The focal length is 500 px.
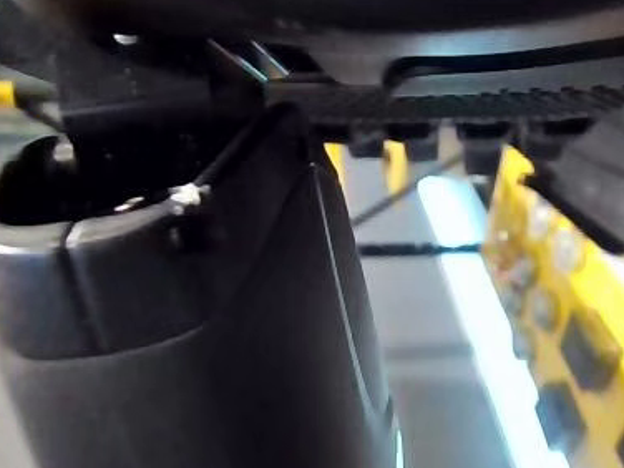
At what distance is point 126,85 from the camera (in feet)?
0.212

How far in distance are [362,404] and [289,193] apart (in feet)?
0.121

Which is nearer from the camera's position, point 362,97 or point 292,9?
point 292,9

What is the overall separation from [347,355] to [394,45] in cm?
4.7

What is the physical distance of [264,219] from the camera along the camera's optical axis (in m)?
0.064

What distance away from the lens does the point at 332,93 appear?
0.251 ft

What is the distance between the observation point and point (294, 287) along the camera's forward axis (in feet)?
0.220

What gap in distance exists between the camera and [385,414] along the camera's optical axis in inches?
3.78

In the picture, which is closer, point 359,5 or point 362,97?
point 359,5

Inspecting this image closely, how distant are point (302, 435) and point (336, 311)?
17mm

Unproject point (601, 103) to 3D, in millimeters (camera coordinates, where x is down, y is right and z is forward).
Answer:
(-19, 43, 68)

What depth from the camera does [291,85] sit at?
0.076m

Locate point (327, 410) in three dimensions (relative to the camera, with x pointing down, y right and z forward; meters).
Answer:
(0.025, 0.003, 0.073)

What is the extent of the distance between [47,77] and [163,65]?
2.0 centimetres

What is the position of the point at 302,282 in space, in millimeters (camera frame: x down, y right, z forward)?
(6, -1, 69)

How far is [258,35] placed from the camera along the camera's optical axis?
0.057m

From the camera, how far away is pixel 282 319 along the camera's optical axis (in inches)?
2.56

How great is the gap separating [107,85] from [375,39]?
0.110 feet

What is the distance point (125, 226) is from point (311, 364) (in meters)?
0.030

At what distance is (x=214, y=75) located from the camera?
0.210 feet
